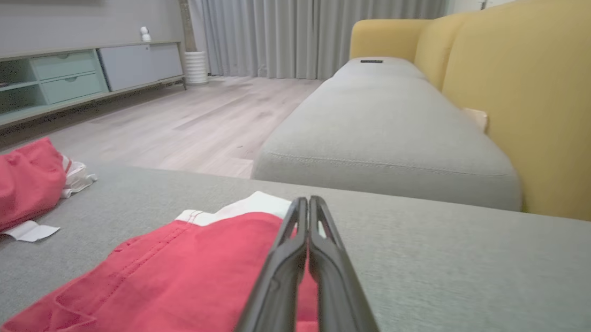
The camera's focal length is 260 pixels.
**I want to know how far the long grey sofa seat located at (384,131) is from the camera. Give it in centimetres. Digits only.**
59.8

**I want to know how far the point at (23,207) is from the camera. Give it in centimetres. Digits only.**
28.0

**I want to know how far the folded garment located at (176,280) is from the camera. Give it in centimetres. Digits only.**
15.7

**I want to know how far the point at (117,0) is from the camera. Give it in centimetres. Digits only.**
251.3

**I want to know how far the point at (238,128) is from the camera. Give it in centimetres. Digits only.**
178.3

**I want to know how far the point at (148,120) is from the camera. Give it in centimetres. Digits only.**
199.7

